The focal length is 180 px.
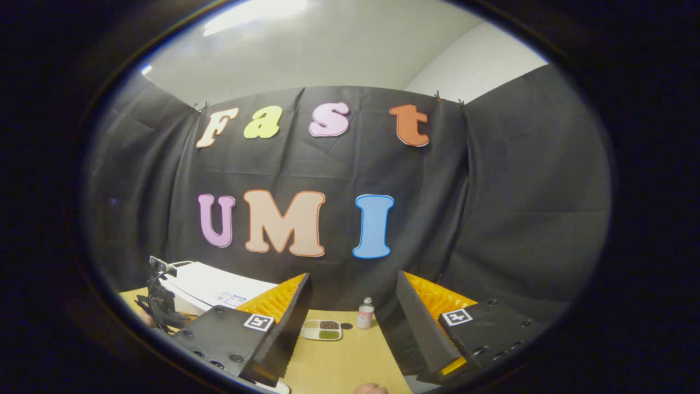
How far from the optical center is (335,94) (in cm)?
78.3

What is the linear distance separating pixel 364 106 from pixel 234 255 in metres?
1.06

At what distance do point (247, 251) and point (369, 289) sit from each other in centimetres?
60.7

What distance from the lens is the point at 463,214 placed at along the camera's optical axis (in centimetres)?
70.8

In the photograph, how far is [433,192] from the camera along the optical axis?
0.72 metres

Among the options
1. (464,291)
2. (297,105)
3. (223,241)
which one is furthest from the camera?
(297,105)

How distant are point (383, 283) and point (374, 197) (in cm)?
44.7

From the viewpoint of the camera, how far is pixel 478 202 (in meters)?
0.63

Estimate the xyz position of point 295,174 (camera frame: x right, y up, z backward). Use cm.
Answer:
(-24.3, 12.9, -72.5)

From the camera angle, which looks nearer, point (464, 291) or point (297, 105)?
point (464, 291)

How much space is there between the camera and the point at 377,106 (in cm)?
76.6

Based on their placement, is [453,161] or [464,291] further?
[453,161]

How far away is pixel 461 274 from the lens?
1.979 ft

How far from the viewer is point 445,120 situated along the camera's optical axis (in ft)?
2.46

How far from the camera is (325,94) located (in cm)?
78.3

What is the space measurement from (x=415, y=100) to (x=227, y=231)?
49.70 inches

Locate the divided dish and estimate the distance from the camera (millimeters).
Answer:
(321,330), 513 millimeters

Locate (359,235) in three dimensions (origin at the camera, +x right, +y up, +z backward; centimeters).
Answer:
(3.4, -16.5, -71.8)
